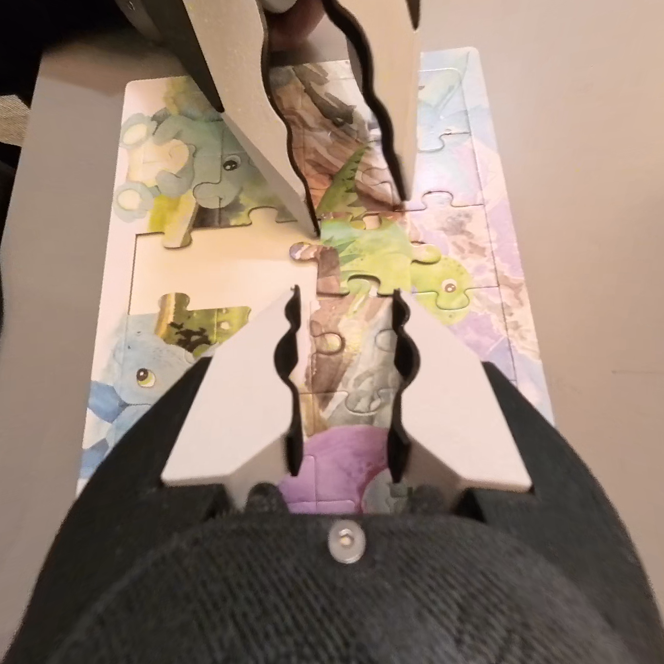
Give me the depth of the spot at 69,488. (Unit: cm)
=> That's 15.8 cm.
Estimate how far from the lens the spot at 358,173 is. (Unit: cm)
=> Approximately 17.4 cm.
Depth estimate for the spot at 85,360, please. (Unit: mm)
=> Approximately 169 mm.
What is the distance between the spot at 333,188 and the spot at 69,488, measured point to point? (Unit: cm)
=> Looks like 19.4 cm.
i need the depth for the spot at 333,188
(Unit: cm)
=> The spot at 333,188 sits about 17.3 cm away.
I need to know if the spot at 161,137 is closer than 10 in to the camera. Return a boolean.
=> true
